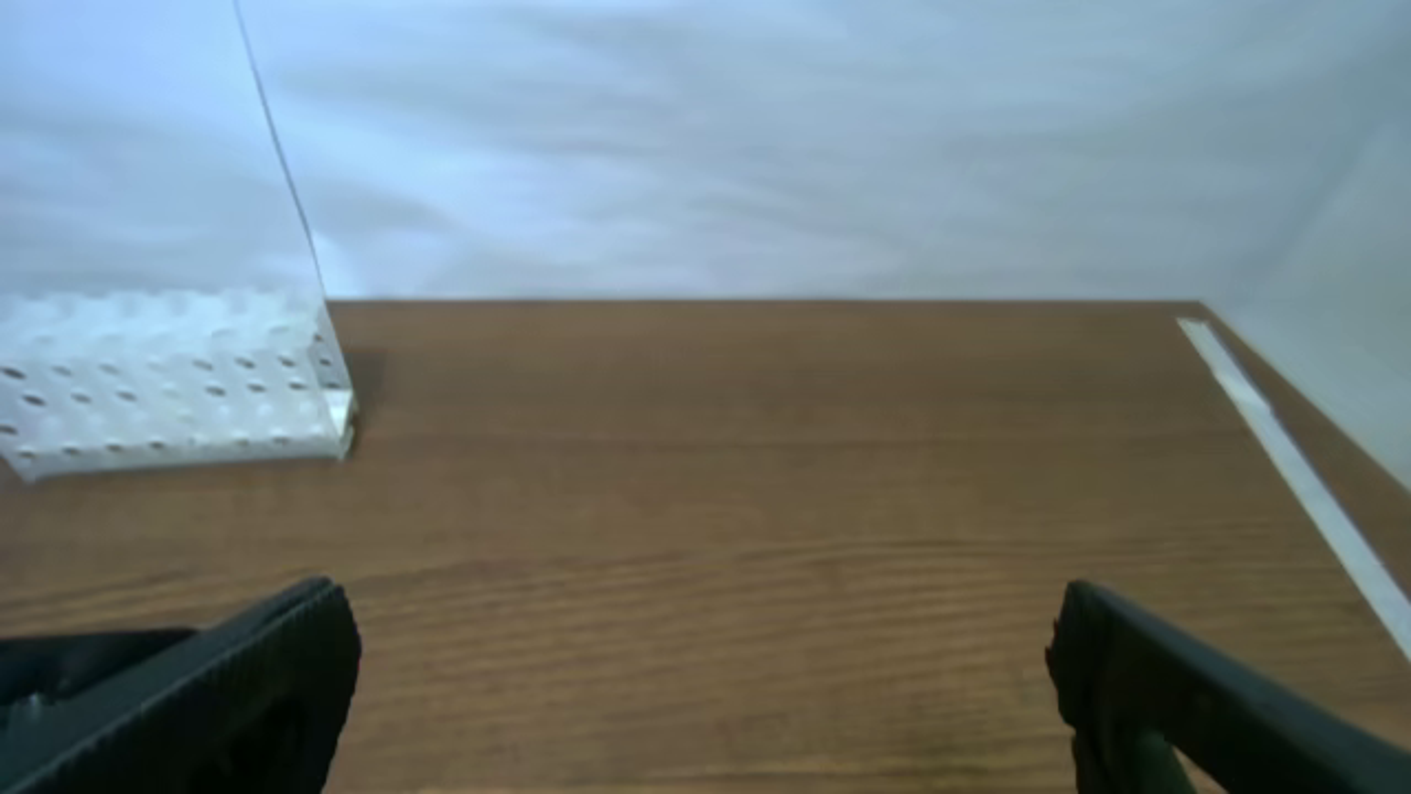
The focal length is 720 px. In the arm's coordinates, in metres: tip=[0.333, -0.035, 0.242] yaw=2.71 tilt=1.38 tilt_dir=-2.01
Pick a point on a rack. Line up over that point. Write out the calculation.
Rack: pixel (164, 387)
Spot straight below the gripper: below the image
Error right in the image ≈ -0.293 m
Error up in the image ≈ 0.251 m
Image right, in the arm's axes = (cos(yaw), sin(yaw)) = (cos(2.71), sin(2.71)) = (-0.908, 0.418)
Image up, in the arm's axes = (-sin(yaw), cos(yaw)) = (-0.418, -0.908)
Move = error right * image right + error up * image up = -0.293 * (-0.908, 0.418) + 0.251 * (-0.418, -0.908) = (0.161, -0.350) m
New position = tip + move = (0.333, -0.035) + (0.161, -0.350) = (0.494, -0.385) m
Distance to move = sqrt(0.161^2 + (-0.350)^2) = 0.385 m
Lined up before the move (within 0.02 m)? 0.385 >= 0.02, so no
